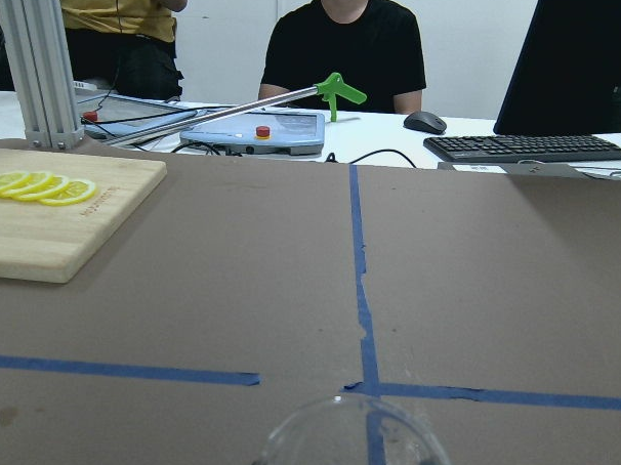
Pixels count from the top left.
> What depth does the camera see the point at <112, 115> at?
104.5 centimetres
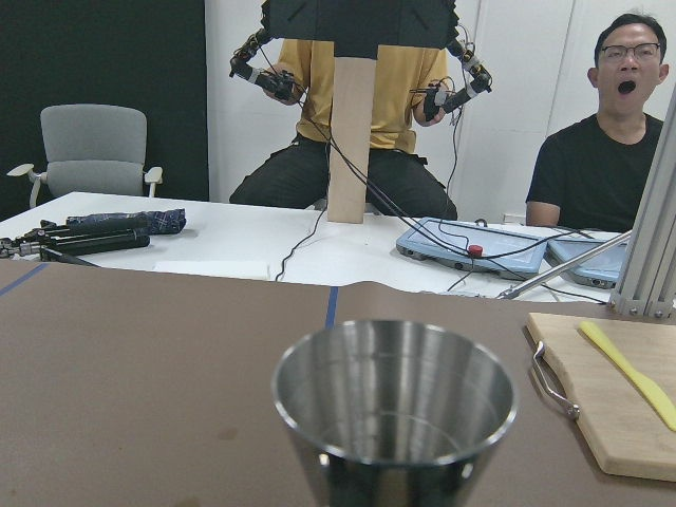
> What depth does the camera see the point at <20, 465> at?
35.6 centimetres
